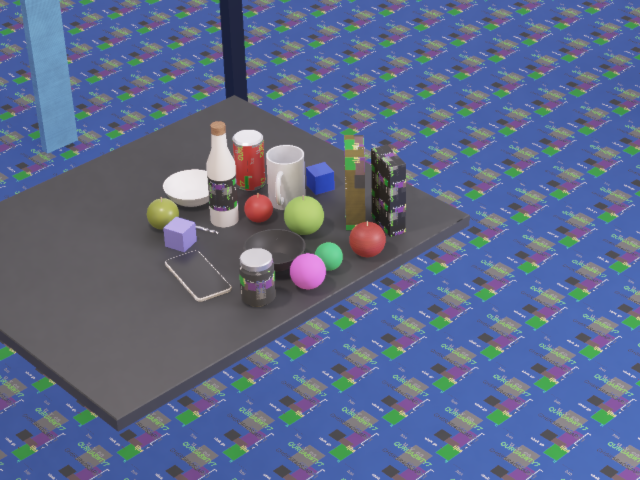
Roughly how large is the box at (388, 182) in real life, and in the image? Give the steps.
Actual span ~ 18.4 cm
Endpoints: (388, 146), (388, 234)
Apparent span = 234 - 146 = 88 px
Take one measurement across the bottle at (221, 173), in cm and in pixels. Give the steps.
Actual span ~ 5.8 cm
Endpoints: (207, 175), (235, 173)
Apparent span = sqrt((235 - 207)**2 + (175 - 173)**2) = 28 px
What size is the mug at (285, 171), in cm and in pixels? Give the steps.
Actual span ~ 12.7 cm
Endpoints: (284, 145), (287, 203)
Apparent span = sqrt((287 - 284)**2 + (203 - 145)**2) = 58 px
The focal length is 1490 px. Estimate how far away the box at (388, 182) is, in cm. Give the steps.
Depth = focal length * actual span / apparent span = 1490 * 18.4 / 88 = 311.5 cm
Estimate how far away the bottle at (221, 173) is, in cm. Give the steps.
Depth = focal length * actual span / apparent span = 1490 * 5.8 / 28 = 308.6 cm
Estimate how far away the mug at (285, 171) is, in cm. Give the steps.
Depth = focal length * actual span / apparent span = 1490 * 12.7 / 58 = 326.3 cm
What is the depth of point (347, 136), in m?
3.096
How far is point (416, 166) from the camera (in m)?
4.923
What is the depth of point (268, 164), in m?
3.155
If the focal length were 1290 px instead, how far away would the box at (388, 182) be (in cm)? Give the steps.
Depth = focal length * actual span / apparent span = 1290 * 18.4 / 88 = 269.7 cm
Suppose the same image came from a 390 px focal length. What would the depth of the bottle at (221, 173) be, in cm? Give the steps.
Depth = focal length * actual span / apparent span = 390 * 5.8 / 28 = 80.8 cm
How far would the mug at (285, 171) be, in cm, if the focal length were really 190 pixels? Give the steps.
Depth = focal length * actual span / apparent span = 190 * 12.7 / 58 = 41.6 cm
